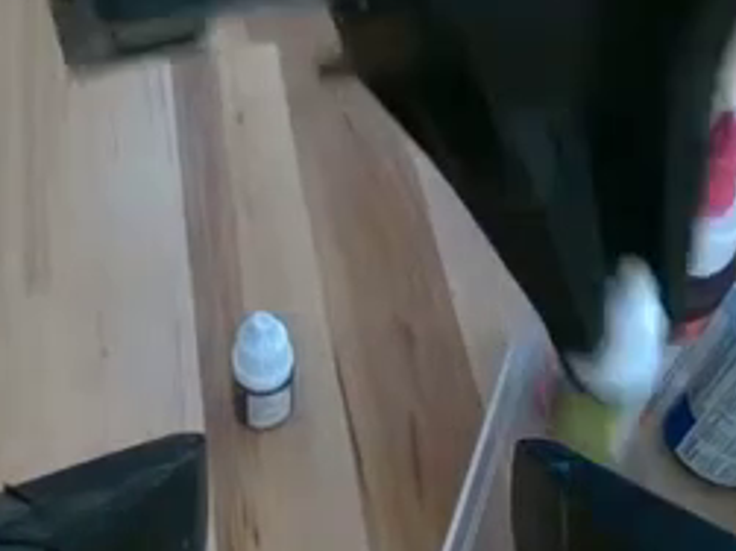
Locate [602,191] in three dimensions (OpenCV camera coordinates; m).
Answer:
(0.046, -0.016, 0.194)

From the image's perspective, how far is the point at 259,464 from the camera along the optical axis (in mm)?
283

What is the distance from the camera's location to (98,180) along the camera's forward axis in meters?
0.342

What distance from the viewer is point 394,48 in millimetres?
178

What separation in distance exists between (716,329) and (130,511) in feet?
0.718

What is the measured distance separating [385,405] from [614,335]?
12.2 cm

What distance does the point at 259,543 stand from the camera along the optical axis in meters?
0.268

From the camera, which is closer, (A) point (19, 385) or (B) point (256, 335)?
(B) point (256, 335)

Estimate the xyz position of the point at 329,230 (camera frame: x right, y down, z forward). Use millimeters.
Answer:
(-14, -16, 338)

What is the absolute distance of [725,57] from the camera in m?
0.178

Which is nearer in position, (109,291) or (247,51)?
(109,291)

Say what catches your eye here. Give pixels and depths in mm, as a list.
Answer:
- bottle (611, 356): 188 mm

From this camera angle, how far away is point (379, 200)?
0.347 metres

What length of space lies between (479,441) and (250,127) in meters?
0.151

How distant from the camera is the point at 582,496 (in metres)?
0.089

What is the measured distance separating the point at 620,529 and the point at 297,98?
0.312 m

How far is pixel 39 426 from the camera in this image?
0.929 feet

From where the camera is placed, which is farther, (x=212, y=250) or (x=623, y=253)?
(x=212, y=250)
